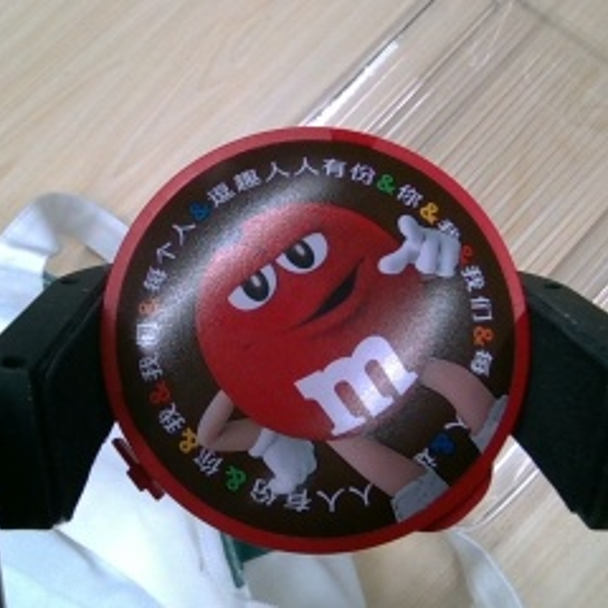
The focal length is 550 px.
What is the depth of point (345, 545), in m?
0.084
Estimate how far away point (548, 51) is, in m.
0.313
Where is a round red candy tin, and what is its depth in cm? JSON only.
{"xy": [315, 335], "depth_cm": 8.8}
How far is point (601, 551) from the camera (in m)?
0.264
